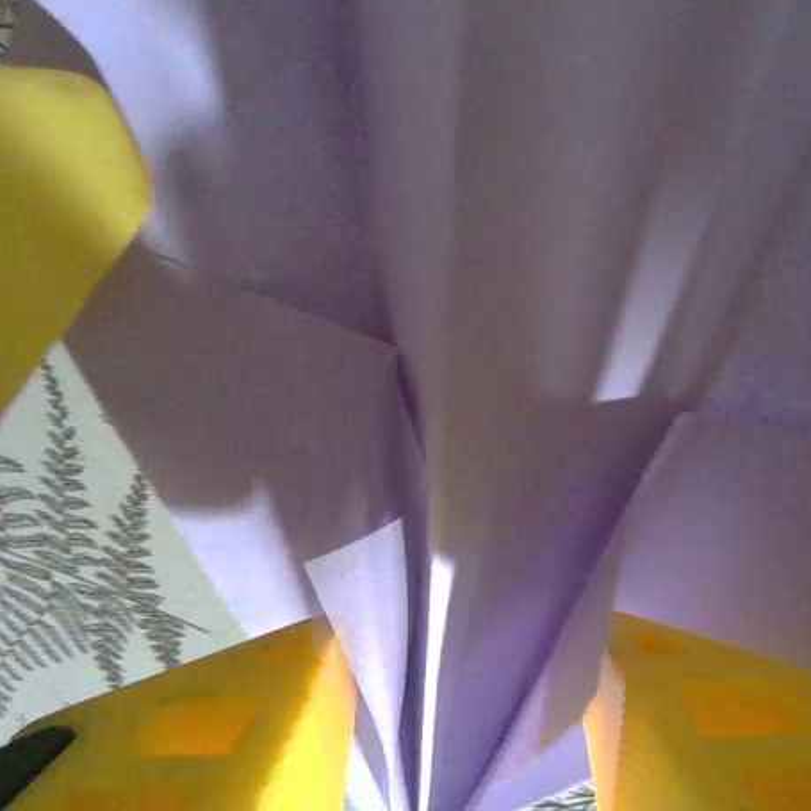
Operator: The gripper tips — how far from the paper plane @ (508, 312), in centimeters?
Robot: I estimate 4.7 cm.
